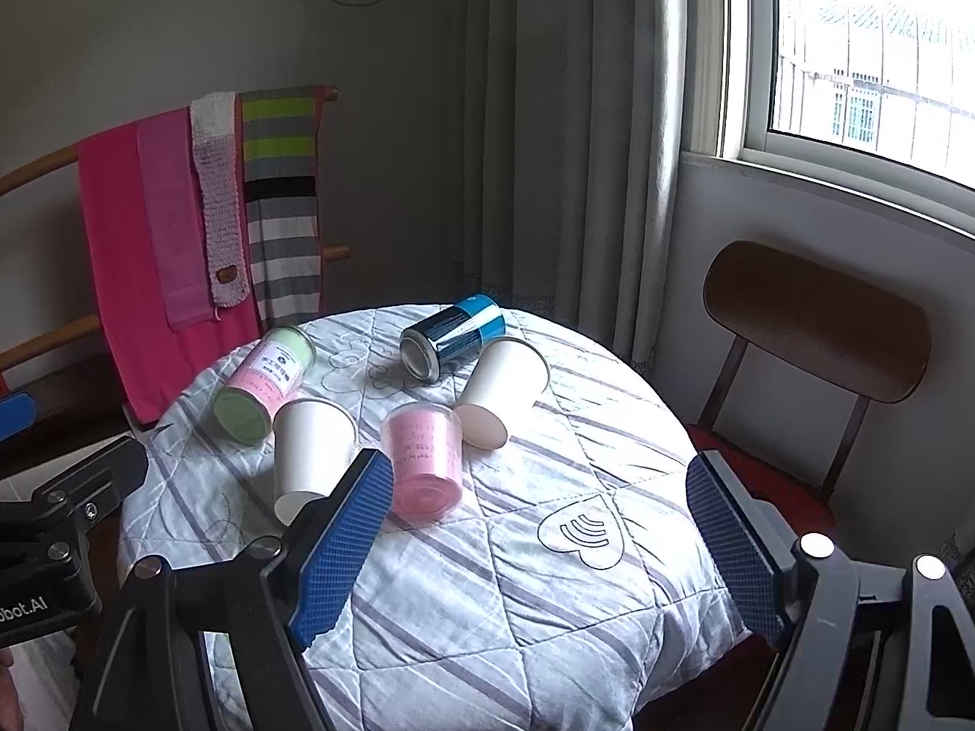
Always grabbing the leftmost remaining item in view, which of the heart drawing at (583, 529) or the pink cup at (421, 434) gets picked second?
the heart drawing
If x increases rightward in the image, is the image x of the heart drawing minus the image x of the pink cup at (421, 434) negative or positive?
positive
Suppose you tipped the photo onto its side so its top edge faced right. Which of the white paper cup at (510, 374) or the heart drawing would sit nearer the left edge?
the heart drawing
